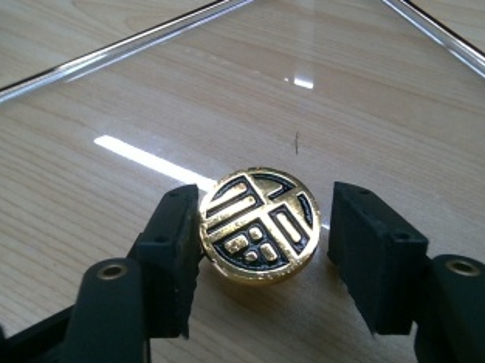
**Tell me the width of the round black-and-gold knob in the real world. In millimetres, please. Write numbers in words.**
twenty-nine millimetres

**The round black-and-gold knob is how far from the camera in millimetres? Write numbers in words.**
eighty-two millimetres

